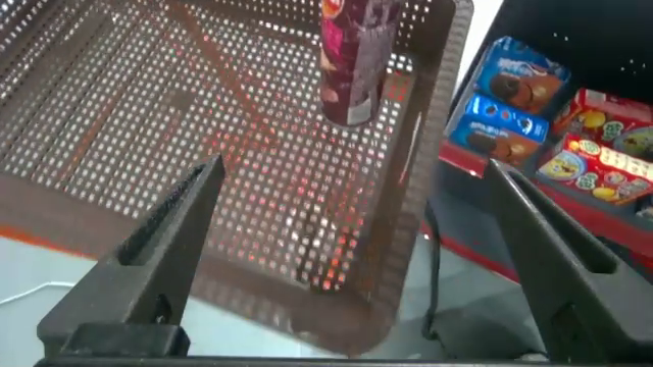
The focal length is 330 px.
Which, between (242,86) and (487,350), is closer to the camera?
(242,86)

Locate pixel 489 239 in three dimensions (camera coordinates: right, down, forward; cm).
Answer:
(50.3, 15.7, 102.2)

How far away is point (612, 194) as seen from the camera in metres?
0.584

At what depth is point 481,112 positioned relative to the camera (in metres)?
0.579

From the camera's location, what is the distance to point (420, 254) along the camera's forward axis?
1.078m

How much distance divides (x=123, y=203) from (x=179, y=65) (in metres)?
0.183

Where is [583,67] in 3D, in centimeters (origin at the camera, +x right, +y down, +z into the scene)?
(47.2, -22.1, 60.4)

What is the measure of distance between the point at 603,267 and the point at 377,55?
22.2cm

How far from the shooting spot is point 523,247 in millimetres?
103

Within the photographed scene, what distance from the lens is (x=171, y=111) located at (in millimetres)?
389

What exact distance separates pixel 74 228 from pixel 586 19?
2.512 feet

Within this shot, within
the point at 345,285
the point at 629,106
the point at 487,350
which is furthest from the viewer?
the point at 487,350

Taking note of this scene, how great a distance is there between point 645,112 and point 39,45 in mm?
939

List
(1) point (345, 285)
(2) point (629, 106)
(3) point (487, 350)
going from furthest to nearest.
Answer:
(3) point (487, 350) → (2) point (629, 106) → (1) point (345, 285)

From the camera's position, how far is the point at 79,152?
0.368 meters

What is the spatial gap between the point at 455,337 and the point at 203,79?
1.025m

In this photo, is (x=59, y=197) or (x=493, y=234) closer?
(x=59, y=197)

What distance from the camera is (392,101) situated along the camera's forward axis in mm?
379

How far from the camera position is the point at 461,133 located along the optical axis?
63.0 cm

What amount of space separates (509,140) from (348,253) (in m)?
0.432

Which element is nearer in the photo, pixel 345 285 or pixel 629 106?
pixel 345 285

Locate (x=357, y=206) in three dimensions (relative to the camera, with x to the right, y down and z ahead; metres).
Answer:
(0.032, 0.018, 0.336)

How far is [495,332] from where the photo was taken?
1032mm
